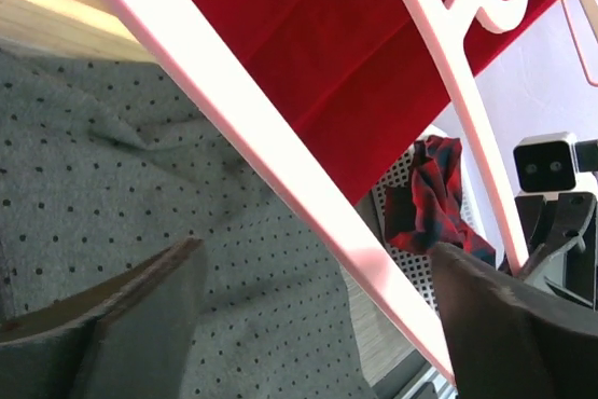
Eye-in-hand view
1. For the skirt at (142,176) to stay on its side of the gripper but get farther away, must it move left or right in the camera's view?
Left.
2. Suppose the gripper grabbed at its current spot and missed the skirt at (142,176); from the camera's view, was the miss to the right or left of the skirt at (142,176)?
Right.
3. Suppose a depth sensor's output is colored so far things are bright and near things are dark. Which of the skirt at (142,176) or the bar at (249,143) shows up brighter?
The skirt.
